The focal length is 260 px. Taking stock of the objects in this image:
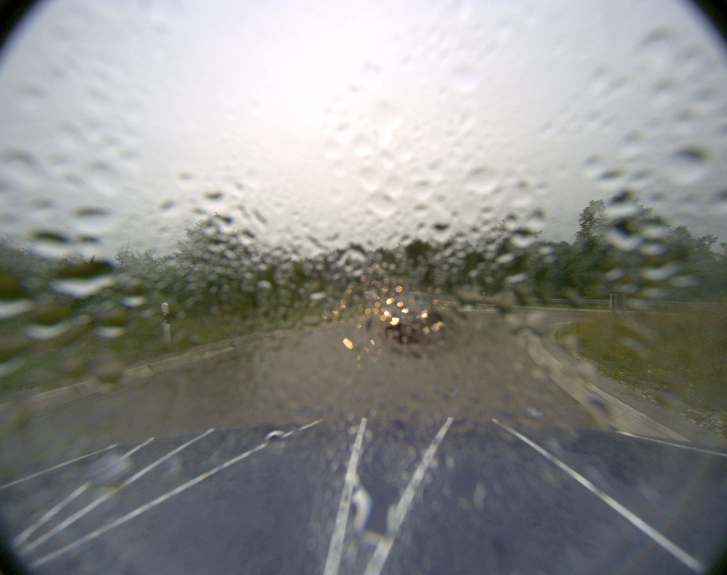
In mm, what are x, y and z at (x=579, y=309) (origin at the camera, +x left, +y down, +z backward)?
(-18662, 1633, -22161)

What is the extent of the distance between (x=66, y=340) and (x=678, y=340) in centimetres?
1475

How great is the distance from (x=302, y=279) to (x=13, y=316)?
17.1 meters

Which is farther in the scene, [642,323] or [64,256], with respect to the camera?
[64,256]

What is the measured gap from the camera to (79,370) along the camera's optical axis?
4.65 metres

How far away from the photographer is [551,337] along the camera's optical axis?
26.1 feet

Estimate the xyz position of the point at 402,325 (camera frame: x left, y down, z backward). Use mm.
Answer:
(-1255, 1197, -8631)

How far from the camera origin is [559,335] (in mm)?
8507

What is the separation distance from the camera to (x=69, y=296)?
8.28 m

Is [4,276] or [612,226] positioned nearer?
[4,276]

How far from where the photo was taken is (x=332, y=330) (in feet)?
34.0

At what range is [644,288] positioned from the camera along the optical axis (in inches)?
937

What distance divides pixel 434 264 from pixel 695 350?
136ft

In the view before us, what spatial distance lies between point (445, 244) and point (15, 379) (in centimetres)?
5116

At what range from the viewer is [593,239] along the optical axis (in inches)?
1133

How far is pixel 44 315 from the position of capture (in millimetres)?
6401

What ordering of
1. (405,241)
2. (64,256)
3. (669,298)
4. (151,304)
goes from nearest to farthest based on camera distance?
(151,304) < (64,256) < (669,298) < (405,241)

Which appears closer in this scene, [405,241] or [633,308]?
[633,308]

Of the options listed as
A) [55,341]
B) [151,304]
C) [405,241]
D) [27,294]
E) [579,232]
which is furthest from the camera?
[405,241]

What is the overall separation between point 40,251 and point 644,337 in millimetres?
20877

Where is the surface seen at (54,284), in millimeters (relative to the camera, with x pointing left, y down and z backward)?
(10800, -212, -8877)

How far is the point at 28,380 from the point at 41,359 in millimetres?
1633

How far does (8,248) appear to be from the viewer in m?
9.41
